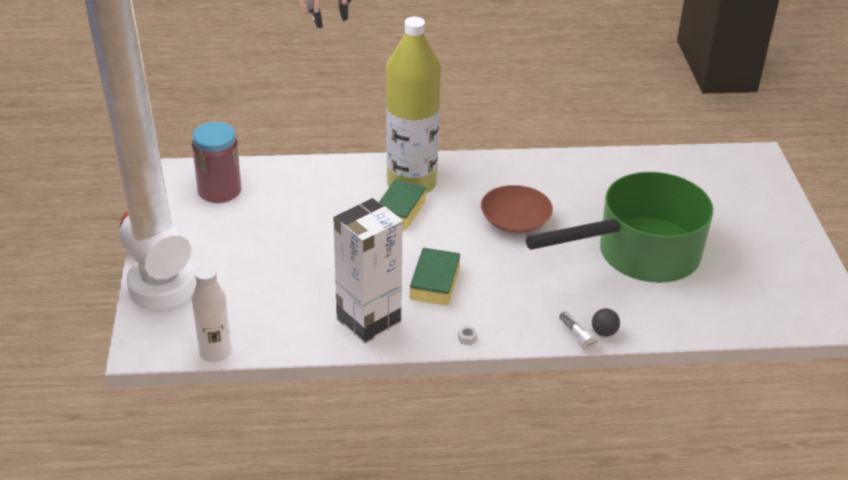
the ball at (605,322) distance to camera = 1.75 meters
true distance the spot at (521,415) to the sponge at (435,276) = 1.10 meters
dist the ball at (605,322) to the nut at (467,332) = 0.20 meters
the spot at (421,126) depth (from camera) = 1.95 meters
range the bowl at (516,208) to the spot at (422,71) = 0.29 meters
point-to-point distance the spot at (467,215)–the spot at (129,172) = 0.59 meters
